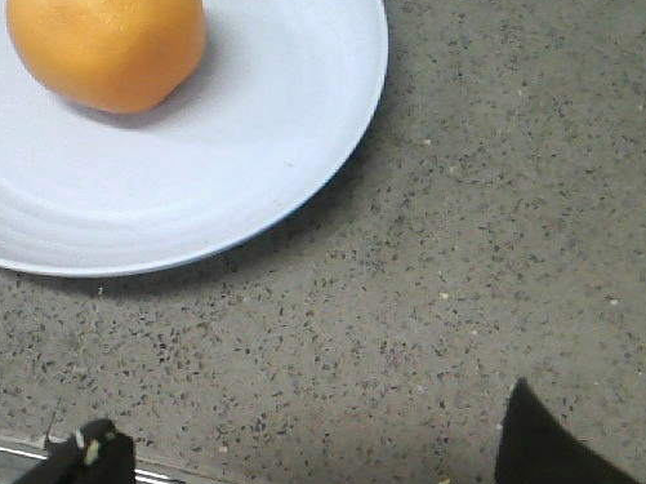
Must the jaws be moved left so they line up with the plate at pixel [25, 180]? Return a boolean. true
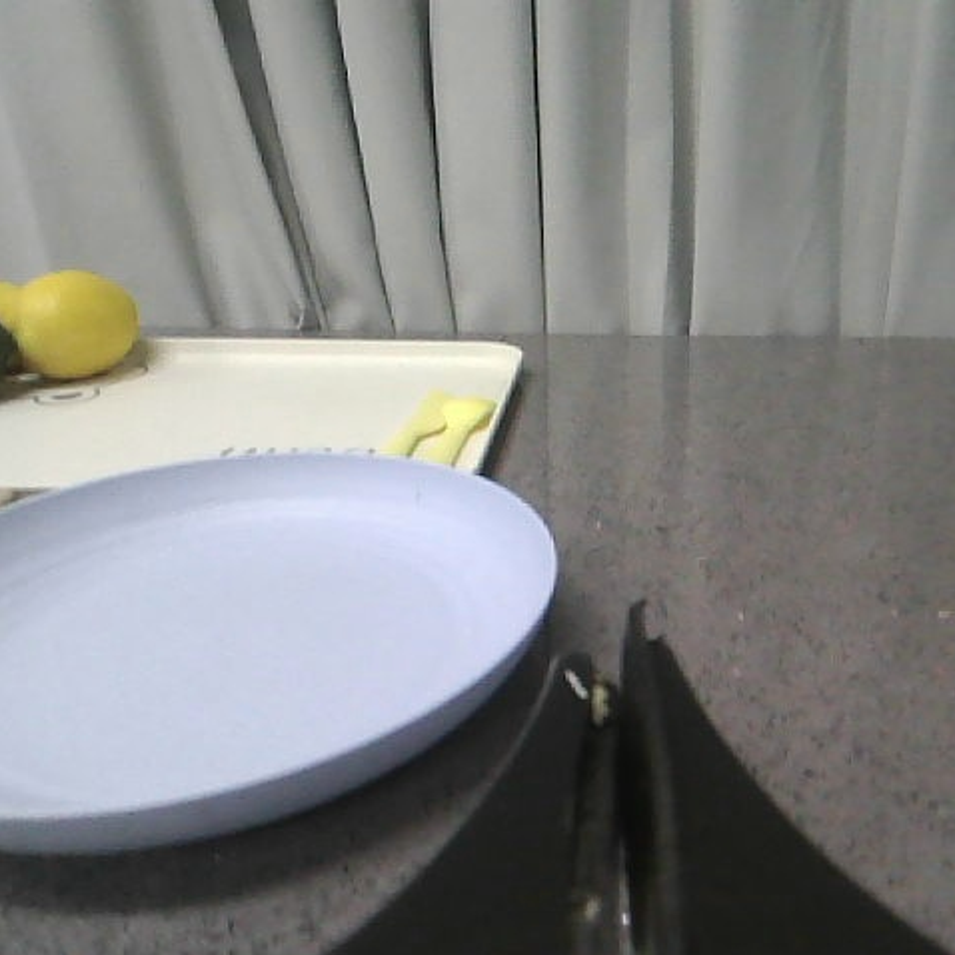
Must the jaws be moved left so they line up with the plate at pixel [210, 644]? Return a boolean. true
